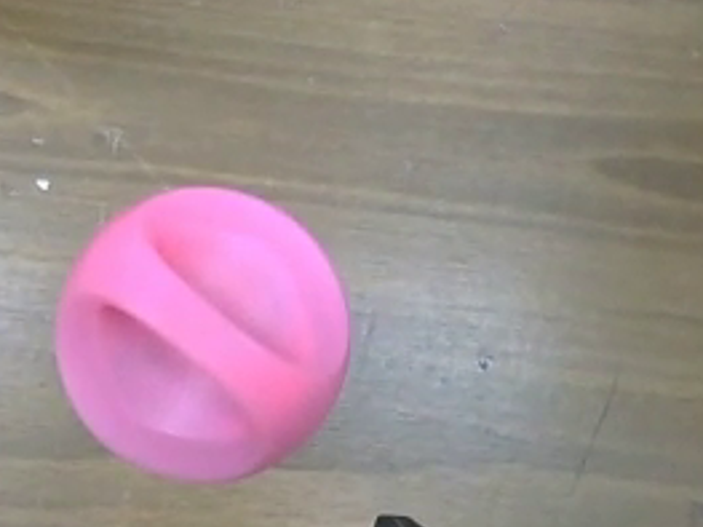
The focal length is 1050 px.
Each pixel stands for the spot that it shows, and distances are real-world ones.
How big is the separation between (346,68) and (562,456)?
11.3 cm

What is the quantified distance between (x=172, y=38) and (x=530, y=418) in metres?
0.134

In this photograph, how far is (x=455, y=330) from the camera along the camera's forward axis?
276mm

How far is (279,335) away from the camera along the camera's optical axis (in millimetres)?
140

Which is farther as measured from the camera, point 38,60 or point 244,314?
point 38,60

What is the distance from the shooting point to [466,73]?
0.284 m

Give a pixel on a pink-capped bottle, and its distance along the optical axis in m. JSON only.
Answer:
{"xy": [204, 330], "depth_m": 0.135}

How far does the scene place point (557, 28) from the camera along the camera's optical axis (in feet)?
0.945

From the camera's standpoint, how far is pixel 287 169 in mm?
275

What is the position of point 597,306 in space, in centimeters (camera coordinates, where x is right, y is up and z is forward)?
(6.2, -1.2, 28.1)

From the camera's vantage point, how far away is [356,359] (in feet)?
0.891

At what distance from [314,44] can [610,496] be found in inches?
5.44

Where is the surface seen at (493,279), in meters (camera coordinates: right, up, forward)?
(0.035, -0.005, 0.278)

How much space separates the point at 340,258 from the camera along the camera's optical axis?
274 mm

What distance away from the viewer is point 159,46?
0.274 meters

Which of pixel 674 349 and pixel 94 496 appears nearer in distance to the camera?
pixel 94 496

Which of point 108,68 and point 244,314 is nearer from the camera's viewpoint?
point 244,314

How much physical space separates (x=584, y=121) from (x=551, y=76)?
0.014 metres
